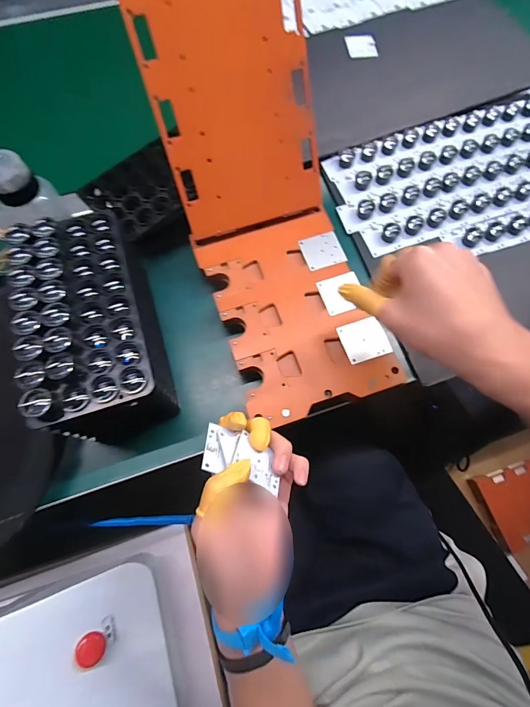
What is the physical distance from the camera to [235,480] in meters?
0.239

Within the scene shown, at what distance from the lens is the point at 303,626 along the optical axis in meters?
0.427

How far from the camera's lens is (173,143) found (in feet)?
1.130

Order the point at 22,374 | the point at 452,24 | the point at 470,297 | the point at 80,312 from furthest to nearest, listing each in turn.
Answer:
the point at 452,24
the point at 80,312
the point at 22,374
the point at 470,297

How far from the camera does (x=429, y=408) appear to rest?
90.3 cm

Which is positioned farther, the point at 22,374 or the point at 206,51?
the point at 206,51

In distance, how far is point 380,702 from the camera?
1.165 ft

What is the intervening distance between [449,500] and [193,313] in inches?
32.28

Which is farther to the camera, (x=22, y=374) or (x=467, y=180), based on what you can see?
(x=467, y=180)

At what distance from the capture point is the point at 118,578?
41.6 cm

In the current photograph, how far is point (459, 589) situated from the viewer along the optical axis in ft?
1.439

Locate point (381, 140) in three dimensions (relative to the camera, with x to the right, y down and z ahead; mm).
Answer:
(164, -300, 482)

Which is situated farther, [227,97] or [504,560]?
[504,560]

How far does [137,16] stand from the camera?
292mm

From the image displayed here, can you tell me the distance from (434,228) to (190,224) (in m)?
0.312

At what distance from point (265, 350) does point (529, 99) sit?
1.848 feet

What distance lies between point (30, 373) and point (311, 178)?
1.132 feet

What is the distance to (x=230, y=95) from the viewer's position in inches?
13.29

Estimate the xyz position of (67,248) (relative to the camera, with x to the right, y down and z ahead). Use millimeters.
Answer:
(-189, -100, 327)

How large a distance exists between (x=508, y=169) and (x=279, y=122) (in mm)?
347

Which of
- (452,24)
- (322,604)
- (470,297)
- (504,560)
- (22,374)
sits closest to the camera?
(470,297)

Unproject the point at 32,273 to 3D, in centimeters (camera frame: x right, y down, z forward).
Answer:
(-20.3, -7.0, 29.9)

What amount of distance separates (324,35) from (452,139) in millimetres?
273
